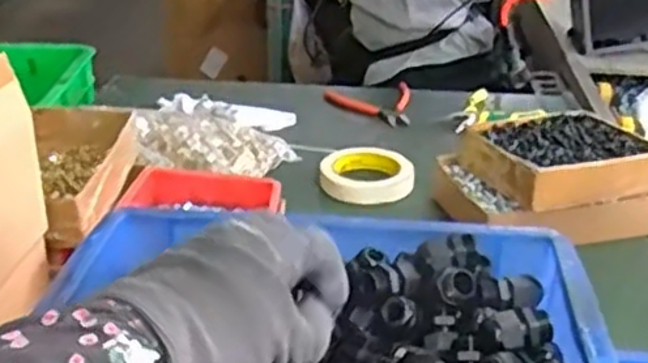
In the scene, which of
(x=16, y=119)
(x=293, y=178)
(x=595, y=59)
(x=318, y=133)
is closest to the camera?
(x=16, y=119)

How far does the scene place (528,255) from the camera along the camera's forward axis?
52.8 cm

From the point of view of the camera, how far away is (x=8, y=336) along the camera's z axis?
1.067ft

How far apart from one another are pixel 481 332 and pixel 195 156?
54.5cm

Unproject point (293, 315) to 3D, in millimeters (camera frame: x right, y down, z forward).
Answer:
(-14, 63, 399)

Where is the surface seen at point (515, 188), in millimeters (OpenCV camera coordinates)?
(186, 7, 814)

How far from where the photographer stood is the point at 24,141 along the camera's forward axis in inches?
24.23

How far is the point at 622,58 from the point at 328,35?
0.710 meters

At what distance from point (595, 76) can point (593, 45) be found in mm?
83

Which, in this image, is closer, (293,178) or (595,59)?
(293,178)

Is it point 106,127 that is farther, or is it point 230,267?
point 106,127

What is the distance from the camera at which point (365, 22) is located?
1774mm

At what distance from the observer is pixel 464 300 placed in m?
0.482

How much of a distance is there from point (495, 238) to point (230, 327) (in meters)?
0.212

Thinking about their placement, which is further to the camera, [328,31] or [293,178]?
[328,31]

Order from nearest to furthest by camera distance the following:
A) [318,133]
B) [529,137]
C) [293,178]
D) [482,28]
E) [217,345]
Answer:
[217,345] → [529,137] → [293,178] → [318,133] → [482,28]

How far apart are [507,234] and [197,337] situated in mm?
235

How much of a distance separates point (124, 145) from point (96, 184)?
55 millimetres

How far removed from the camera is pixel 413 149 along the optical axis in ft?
3.675

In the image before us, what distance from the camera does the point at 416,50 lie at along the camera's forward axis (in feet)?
5.678

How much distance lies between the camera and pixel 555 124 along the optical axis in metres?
0.928

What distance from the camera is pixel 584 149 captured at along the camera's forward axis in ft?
2.832

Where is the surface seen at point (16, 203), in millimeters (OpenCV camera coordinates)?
(-215, 15, 598)
